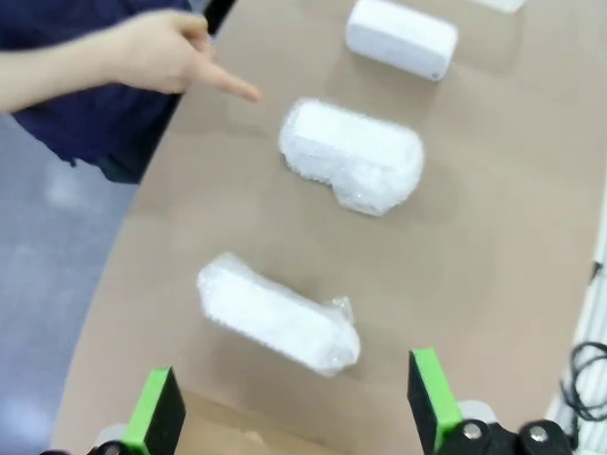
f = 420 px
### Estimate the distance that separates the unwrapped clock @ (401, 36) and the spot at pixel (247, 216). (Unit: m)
0.289 m

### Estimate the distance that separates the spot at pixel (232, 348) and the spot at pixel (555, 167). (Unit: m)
0.480 m

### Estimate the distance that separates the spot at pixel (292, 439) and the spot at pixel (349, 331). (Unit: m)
0.150 m

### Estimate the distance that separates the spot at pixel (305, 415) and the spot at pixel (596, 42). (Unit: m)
0.722 m

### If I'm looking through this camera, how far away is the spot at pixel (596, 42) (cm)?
52.3 cm

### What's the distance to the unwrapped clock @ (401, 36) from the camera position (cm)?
45.9 cm

